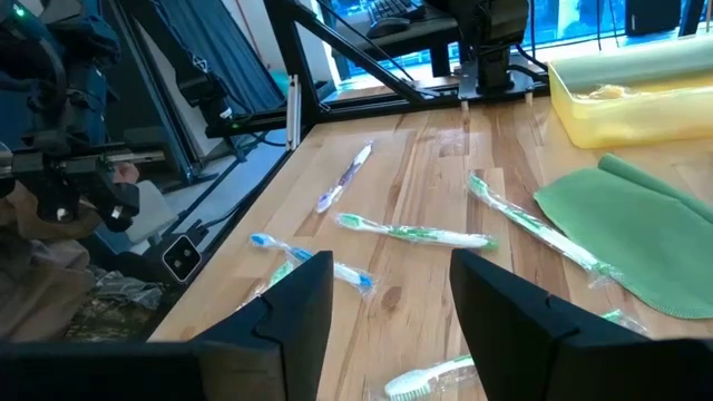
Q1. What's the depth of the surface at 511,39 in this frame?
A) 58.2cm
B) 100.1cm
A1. A

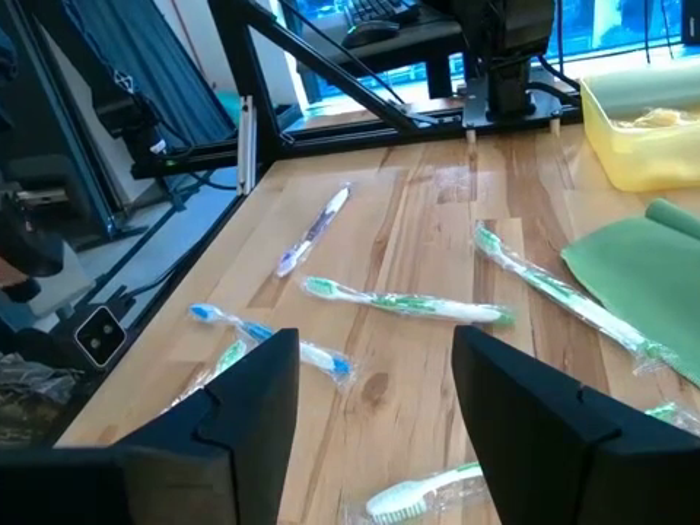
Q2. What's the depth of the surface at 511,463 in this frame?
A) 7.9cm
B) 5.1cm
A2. A

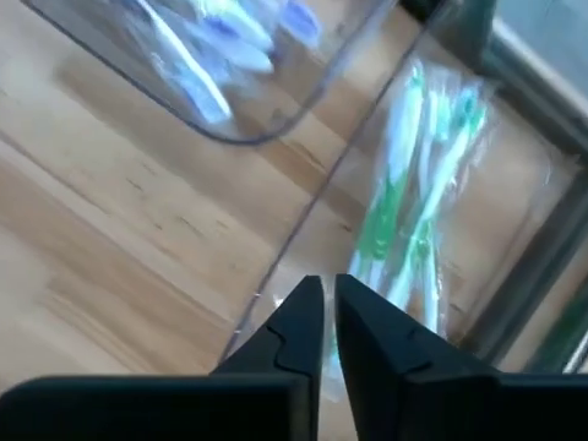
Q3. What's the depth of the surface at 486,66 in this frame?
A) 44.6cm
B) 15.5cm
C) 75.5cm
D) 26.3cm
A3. D

